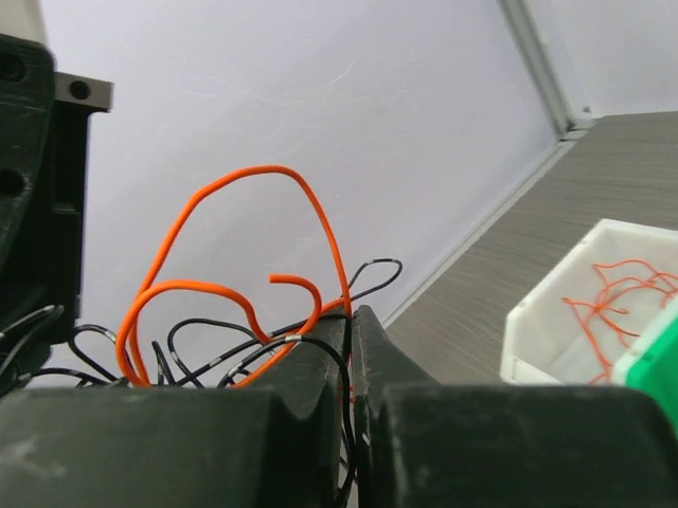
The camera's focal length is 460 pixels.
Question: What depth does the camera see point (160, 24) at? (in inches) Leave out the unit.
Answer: 21.5

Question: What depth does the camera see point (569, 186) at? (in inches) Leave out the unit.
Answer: 25.3

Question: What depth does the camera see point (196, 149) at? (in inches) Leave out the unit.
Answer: 23.3

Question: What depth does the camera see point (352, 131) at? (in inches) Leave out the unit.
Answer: 26.3

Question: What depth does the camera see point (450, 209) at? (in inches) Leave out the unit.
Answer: 30.2

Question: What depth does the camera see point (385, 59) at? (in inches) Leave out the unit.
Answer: 26.2

